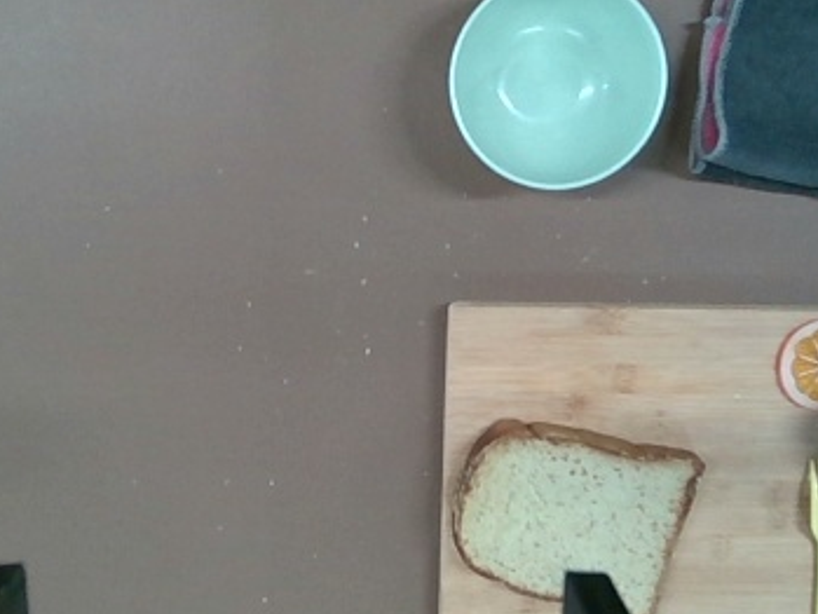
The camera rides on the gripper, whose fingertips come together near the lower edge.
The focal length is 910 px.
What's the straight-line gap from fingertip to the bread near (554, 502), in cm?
42.3 cm
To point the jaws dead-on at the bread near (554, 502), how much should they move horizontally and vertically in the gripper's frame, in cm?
13.1 cm to the right, 13.3 cm down
